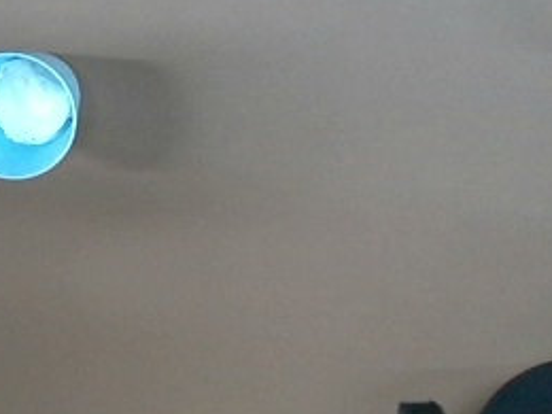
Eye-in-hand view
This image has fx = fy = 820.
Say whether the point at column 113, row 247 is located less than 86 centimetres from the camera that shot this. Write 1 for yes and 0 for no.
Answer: 1
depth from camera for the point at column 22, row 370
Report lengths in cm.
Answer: 62.8
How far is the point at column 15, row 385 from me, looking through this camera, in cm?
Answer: 63.2
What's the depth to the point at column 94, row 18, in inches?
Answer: 21.6
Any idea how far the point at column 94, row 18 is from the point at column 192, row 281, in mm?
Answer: 204
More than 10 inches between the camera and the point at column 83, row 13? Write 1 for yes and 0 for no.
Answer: 1
